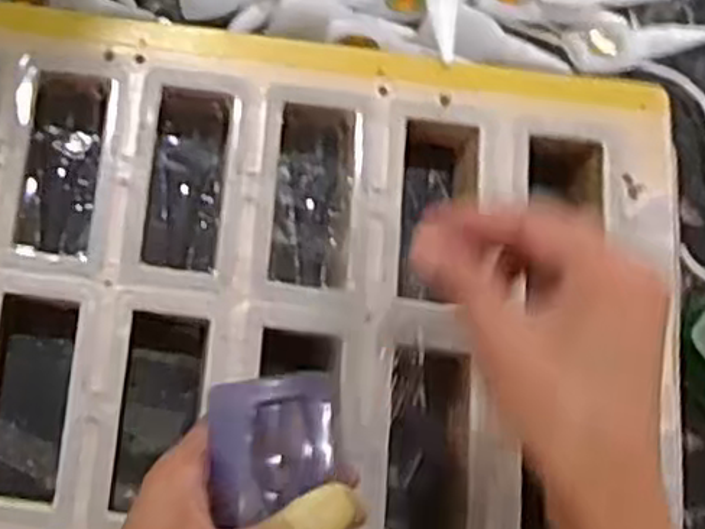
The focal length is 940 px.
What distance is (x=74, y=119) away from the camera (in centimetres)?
44.5

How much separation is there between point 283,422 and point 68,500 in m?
0.111

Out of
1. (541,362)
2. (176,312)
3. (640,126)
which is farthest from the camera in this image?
(640,126)

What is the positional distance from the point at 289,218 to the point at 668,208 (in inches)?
7.36

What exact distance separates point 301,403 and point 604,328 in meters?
0.115

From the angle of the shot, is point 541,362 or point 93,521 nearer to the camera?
point 541,362

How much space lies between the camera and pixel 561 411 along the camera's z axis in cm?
35.2

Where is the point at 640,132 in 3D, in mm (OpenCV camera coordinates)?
(138, -67, 516)

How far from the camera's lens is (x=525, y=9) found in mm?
543

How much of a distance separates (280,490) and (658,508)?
13.2cm

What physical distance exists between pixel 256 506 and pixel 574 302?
0.140 metres

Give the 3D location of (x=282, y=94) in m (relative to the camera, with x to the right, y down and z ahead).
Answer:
(-0.036, -0.085, 0.476)

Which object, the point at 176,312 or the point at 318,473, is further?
the point at 176,312

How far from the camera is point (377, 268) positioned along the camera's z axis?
46.8 cm

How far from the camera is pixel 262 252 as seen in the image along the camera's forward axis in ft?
1.501

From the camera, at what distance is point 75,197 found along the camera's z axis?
1.445 ft

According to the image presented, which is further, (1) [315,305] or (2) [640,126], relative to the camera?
(2) [640,126]

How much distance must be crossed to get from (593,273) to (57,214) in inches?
9.27

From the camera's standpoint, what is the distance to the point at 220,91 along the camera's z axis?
0.469 m

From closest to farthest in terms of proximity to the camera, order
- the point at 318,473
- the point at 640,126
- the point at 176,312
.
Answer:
the point at 318,473 → the point at 176,312 → the point at 640,126

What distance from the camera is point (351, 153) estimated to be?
1.567 ft

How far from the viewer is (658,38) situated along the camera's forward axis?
56.1 centimetres

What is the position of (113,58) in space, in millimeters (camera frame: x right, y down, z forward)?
(-119, -103, 455)
